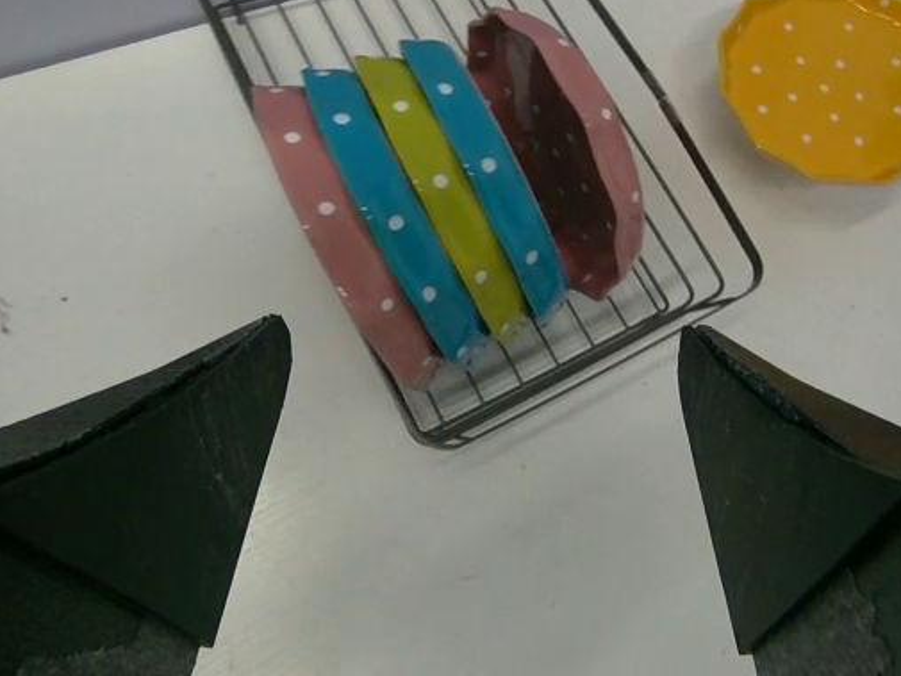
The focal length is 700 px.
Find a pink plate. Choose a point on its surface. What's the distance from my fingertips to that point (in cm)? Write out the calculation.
Where the fingertips would meet: pixel (481, 335), depth ≈ 14.9 cm
Pink plate: pixel (339, 238), depth ≈ 31.6 cm
Ahead = object depth - fingertip depth = 31.6 - 14.9 = 16.7 cm
Right of the fingertips ≈ -7.1 cm
Down from the fingertips ≈ -2.4 cm
Straight-line distance = √(ahead² + right² + down²) = √(16.7² + (-7.1)² + (-2.4)²) = 18.3 cm
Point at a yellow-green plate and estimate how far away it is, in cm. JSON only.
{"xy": [427, 157], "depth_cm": 33.8}
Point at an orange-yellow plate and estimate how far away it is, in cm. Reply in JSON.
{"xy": [835, 61], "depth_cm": 57.7}
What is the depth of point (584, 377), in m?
0.511
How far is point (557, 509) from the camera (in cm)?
47.0
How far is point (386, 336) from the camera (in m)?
0.334
